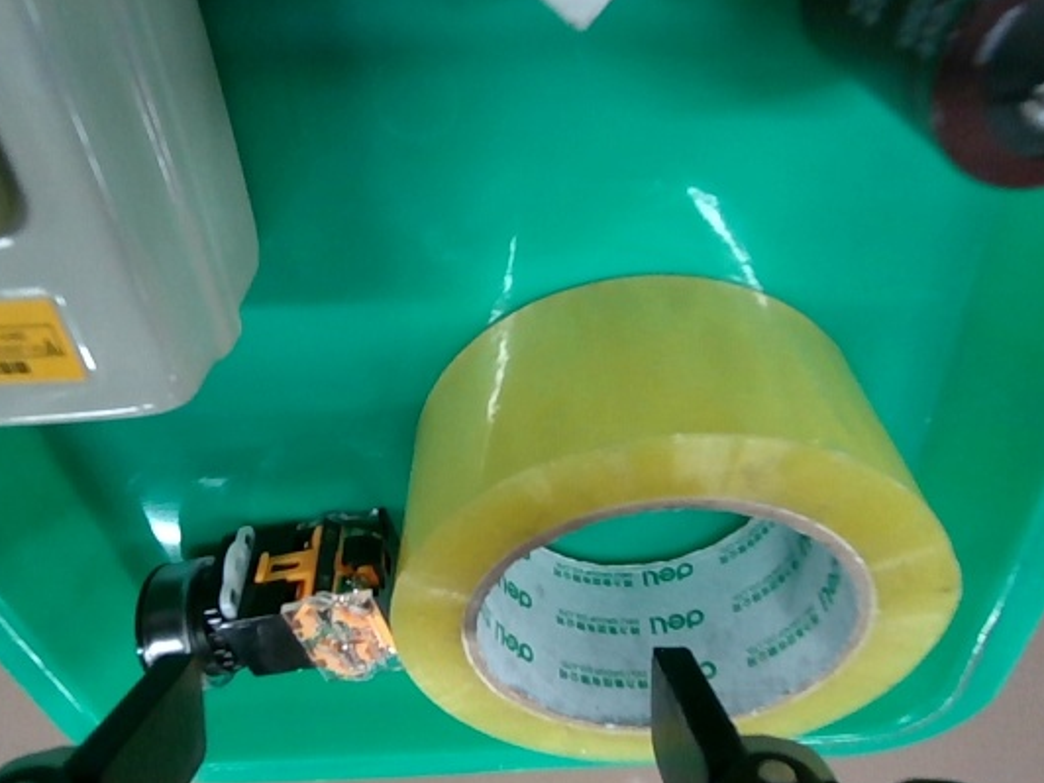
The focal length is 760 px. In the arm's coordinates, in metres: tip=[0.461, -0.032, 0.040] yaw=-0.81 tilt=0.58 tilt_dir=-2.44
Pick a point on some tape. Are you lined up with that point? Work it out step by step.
Tape: at (632, 409)
Where the gripper would land: (431, 664)
Gap right in the image: about 0.037 m
Gap up in the image: about 0.065 m
Image right, in the arm's axes = (cos(yaw), sin(yaw)) = (cos(-0.81), sin(-0.81)) = (0.689, -0.724)
Image up, in the arm's axes = (-sin(yaw), cos(yaw)) = (0.724, 0.689)
Move = gap right * image right + gap up * image up = 0.037 * (0.689, -0.724) + 0.065 * (0.724, 0.689) = (0.073, 0.018) m
Target = tip + move = (0.461, -0.032) + (0.073, 0.018) = (0.534, -0.014) m
Distance to move = sqrt(0.073^2 + 0.018^2) = 0.075 m
Lined up (within 0.02 m)? 0.075 >= 0.02, so no
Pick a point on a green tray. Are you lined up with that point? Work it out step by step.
Green tray: at (462, 157)
Where the gripper would land: (431, 664)
Gap right in the image: about 0.008 m
Gap up in the image: about 0.095 m
Image right, in the arm's axes = (cos(yaw), sin(yaw)) = (cos(-0.81), sin(-0.81)) = (0.689, -0.724)
Image up, in the arm's axes = (-sin(yaw), cos(yaw)) = (0.724, 0.689)
Move = gap right * image right + gap up * image up = 0.008 * (0.689, -0.724) + 0.095 * (0.724, 0.689) = (0.074, 0.060) m
Target = tip + move = (0.461, -0.032) + (0.074, 0.060) = (0.535, 0.028) m
Distance to move = sqrt(0.074^2 + 0.060^2) = 0.095 m
Lined up (within 0.02 m)? 0.095 >= 0.02, so no
